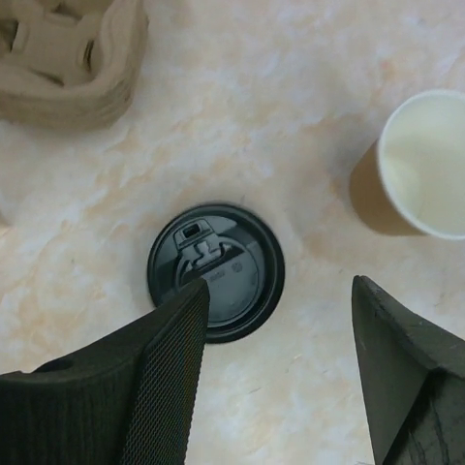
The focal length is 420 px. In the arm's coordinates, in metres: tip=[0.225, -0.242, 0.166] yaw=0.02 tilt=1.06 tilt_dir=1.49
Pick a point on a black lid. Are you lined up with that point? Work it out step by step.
Black lid: pixel (217, 244)
Spot straight below the gripper: (242, 297)
Error right in the picture ≈ -0.018 m
Error up in the picture ≈ 0.035 m
Picture right, in the arm's axes = (cos(yaw), sin(yaw)) = (cos(0.02), sin(0.02)) = (1.000, 0.020)
Picture up, in the arm's axes = (-sin(yaw), cos(yaw)) = (-0.020, 1.000)
Move = error right × picture right + error up × picture up = -0.018 × (1.000, 0.020) + 0.035 × (-0.020, 1.000) = (-0.019, 0.035) m
Goal = tip + move = (0.225, -0.242) + (-0.019, 0.035) = (0.206, -0.207) m
Distance to move = √((-0.019)² + 0.035²) = 0.040 m
Lined up (within 0.02 m)? 0.040 ≥ 0.02, so no
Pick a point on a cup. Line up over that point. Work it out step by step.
Cup: pixel (434, 178)
Spot straight below the gripper: (242, 297)
Error right in the picture ≈ 0.144 m
Error up in the picture ≈ 0.090 m
Picture right, in the arm's axes = (cos(yaw), sin(yaw)) = (cos(0.02), sin(0.02)) = (1.000, 0.020)
Picture up, in the arm's axes = (-sin(yaw), cos(yaw)) = (-0.020, 1.000)
Move = error right × picture right + error up × picture up = 0.144 × (1.000, 0.020) + 0.090 × (-0.020, 1.000) = (0.142, 0.093) m
Goal = tip + move = (0.225, -0.242) + (0.142, 0.093) = (0.367, -0.149) m
Distance to move = √(0.142² + 0.093²) = 0.170 m
Lined up to begin with (within 0.02 m)? 0.170 ≥ 0.02, so no
